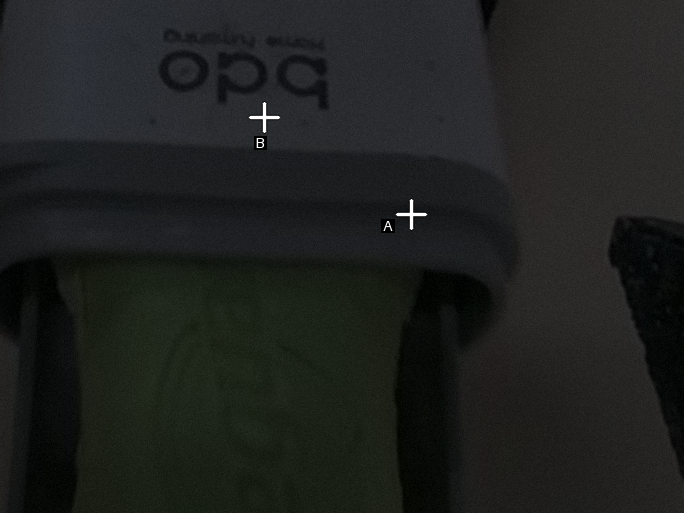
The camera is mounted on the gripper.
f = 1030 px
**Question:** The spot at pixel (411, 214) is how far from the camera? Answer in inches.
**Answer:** 4.2 in.

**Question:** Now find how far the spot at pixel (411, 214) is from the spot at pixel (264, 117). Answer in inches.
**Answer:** 0.7 in.

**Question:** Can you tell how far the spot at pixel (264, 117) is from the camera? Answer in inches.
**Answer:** 4.2 in.

